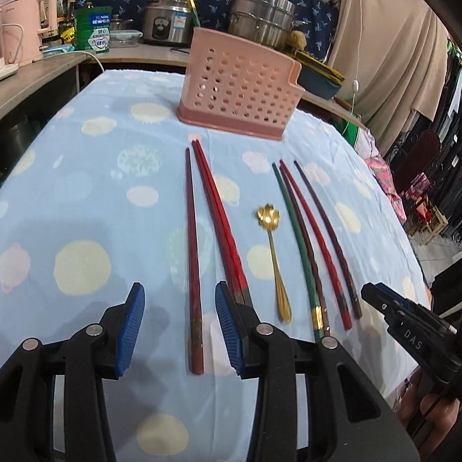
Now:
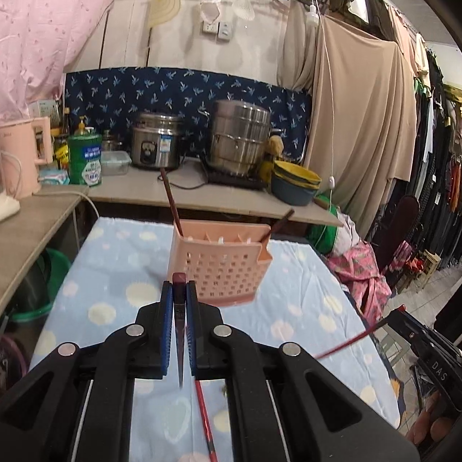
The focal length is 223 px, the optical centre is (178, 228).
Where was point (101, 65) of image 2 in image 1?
out of view
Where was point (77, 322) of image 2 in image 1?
[67, 136]
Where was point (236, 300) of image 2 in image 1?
[262, 131]
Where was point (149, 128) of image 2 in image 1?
[163, 6]
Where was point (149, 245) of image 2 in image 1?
[161, 84]
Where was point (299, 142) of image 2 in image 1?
[322, 45]
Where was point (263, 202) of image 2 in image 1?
hidden
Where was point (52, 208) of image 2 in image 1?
[54, 63]
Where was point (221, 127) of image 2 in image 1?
[242, 7]
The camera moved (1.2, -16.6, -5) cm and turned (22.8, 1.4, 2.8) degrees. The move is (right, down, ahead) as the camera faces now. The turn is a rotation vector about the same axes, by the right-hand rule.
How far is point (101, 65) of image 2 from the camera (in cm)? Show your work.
In image 1: out of view, so can't triangulate
Depth by eye ≈ 100.7 cm
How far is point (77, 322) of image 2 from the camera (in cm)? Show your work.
In image 1: (67, 136)
Lens distortion: too large to triangulate
Depth by eye ≈ 32.3 cm
